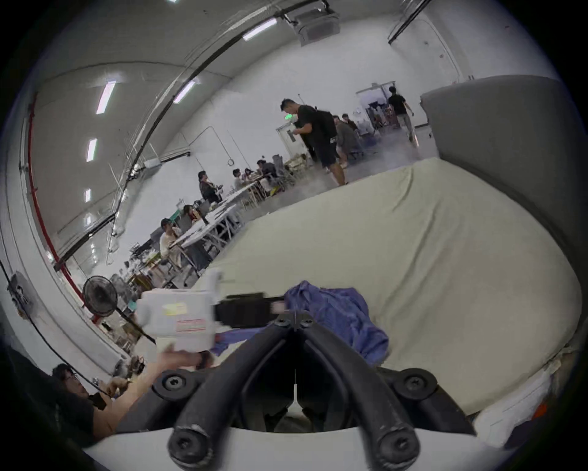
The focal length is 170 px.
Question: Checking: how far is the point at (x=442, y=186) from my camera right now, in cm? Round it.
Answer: 66 cm, roughly.

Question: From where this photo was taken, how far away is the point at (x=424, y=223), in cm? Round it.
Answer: Its depth is about 56 cm.

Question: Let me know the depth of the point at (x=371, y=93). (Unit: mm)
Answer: About 4706 mm.

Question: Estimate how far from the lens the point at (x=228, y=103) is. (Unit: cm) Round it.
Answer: That's 582 cm.

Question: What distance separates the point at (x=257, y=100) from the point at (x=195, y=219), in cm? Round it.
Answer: Approximately 597 cm.

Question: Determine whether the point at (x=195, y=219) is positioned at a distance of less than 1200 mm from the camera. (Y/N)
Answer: N

